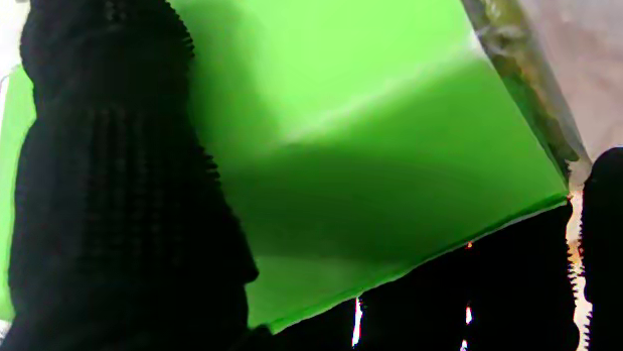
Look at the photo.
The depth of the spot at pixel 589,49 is 23.4 cm.
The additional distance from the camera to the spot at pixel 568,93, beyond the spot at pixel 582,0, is 9.6 cm.
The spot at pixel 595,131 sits 31.5 cm from the camera.
